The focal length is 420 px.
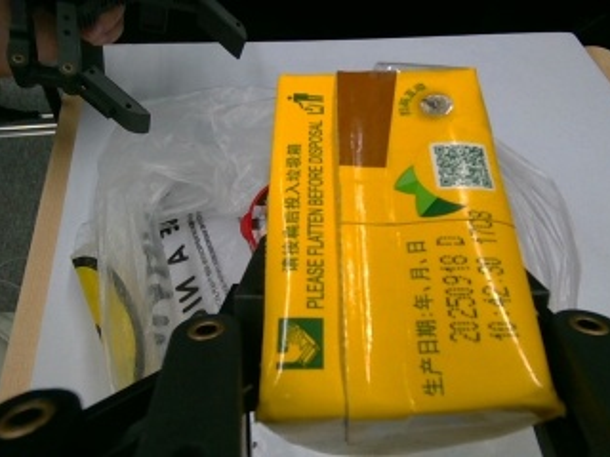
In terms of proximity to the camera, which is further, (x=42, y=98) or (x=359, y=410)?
(x=42, y=98)

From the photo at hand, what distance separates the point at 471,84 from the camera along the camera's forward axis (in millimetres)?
86

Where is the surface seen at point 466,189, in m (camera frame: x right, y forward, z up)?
(0.030, 0.075, 0.007)

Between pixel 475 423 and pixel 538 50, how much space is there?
0.474m

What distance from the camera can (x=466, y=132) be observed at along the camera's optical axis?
0.080 meters

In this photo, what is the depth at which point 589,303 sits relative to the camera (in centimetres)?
27.4

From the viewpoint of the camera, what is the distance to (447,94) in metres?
0.085

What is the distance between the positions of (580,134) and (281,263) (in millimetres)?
396

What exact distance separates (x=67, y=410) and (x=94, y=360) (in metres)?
0.224

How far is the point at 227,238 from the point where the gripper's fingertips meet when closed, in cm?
19.7

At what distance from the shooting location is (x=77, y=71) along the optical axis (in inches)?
9.74

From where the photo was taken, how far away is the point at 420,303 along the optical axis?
6.7 centimetres

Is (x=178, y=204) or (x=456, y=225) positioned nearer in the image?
(x=456, y=225)

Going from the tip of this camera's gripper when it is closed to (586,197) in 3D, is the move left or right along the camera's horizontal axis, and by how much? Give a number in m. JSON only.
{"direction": "right", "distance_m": 0.213}

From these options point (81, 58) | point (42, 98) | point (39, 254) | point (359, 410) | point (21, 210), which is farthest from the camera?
point (42, 98)

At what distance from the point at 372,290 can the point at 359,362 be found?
1.2 cm

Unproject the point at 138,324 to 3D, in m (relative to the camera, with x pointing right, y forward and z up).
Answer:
(-0.090, 0.232, -0.052)

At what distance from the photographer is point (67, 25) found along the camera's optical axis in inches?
9.95

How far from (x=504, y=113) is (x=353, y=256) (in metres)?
0.366

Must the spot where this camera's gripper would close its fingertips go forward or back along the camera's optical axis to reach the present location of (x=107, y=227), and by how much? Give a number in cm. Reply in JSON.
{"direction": "forward", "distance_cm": 14.3}

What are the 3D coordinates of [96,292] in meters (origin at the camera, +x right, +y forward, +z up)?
(-0.118, 0.245, -0.036)

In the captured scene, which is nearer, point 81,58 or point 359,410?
point 359,410

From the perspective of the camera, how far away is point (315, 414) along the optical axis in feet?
0.206

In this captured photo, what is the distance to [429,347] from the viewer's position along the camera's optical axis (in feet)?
0.211

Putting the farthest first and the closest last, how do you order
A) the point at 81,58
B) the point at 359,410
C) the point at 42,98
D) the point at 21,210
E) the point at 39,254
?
the point at 42,98 → the point at 21,210 → the point at 39,254 → the point at 81,58 → the point at 359,410

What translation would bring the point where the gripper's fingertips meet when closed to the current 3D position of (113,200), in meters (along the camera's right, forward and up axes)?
(-0.134, 0.151, 0.023)
